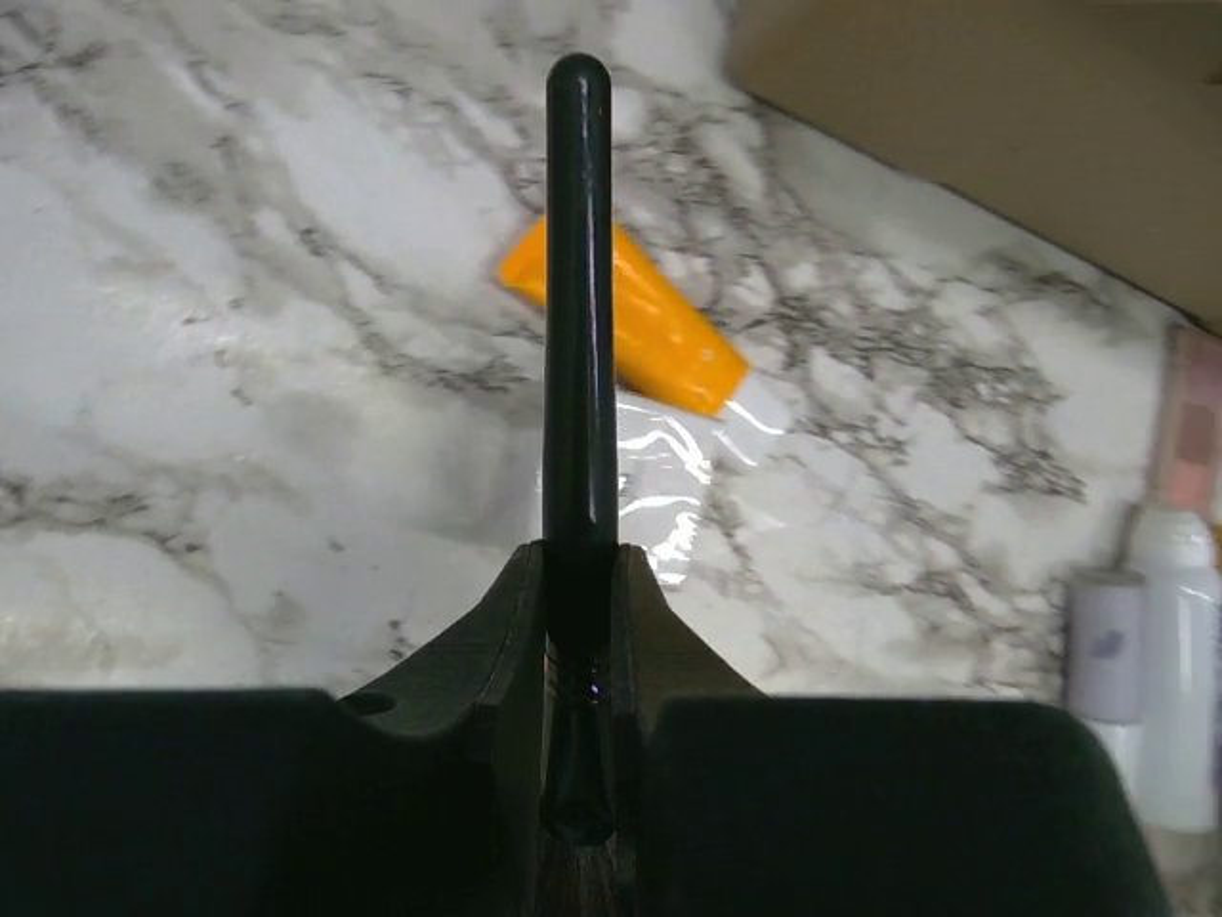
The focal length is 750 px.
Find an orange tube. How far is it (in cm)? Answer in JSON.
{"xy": [673, 354], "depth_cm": 26.4}
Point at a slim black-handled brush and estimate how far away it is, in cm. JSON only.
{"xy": [579, 377], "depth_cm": 13.0}
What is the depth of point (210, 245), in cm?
22.3
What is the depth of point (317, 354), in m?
0.236
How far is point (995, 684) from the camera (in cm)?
36.2
